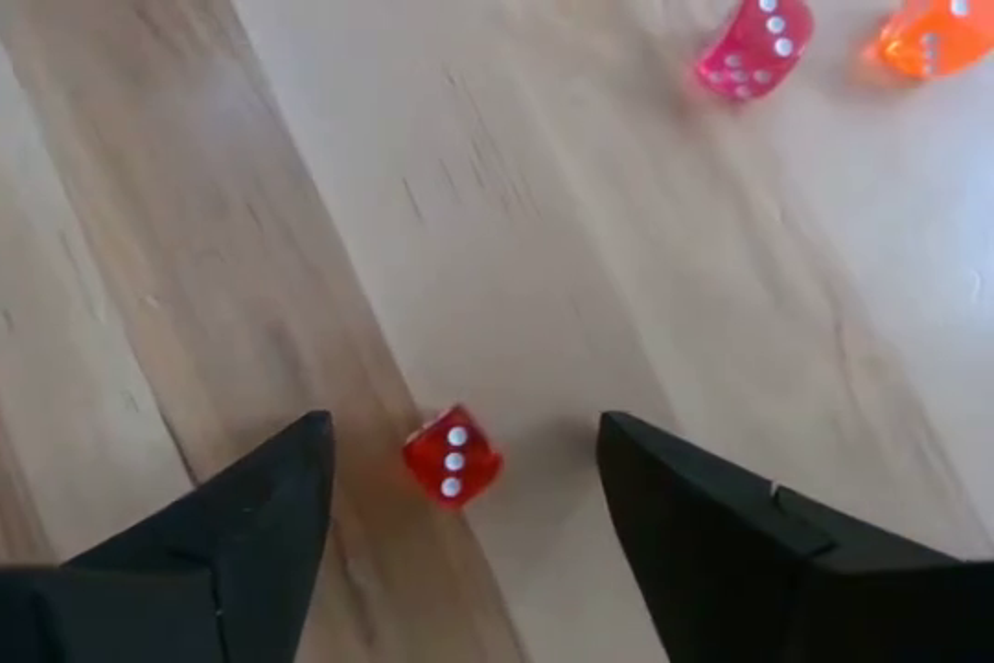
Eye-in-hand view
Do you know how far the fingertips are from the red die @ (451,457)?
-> 0.9 cm
